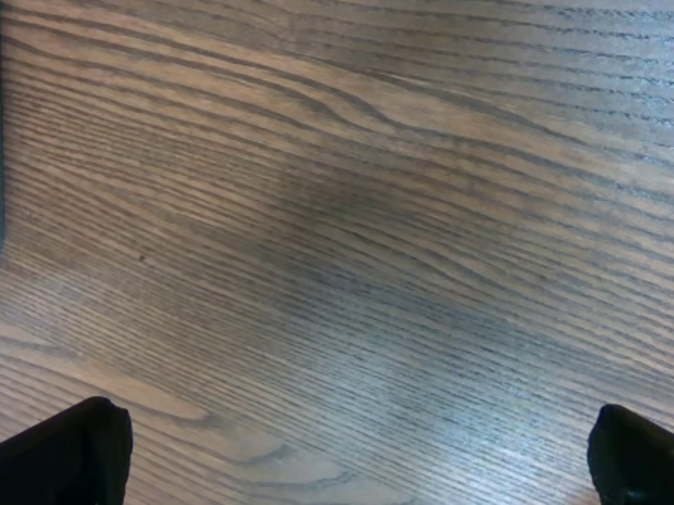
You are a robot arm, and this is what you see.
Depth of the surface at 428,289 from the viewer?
The distance from the camera to the surface at 428,289 is 18.0 cm.

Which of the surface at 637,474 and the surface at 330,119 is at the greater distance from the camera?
For the surface at 637,474 versus the surface at 330,119, the deeper object is the surface at 330,119.

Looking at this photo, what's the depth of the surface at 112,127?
The surface at 112,127 lies at roughly 20.5 cm from the camera.

